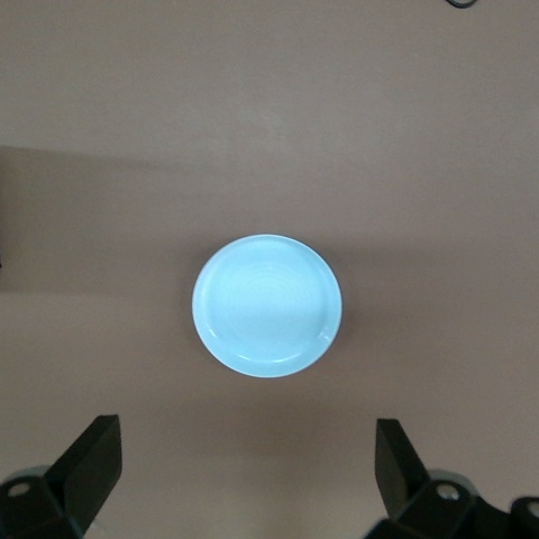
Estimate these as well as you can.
Q1. Depth estimate for the plate, please.
A1. 55.5cm

Q2. teleop here, will the plate fit between the pads at 30cm open?
A2. Yes

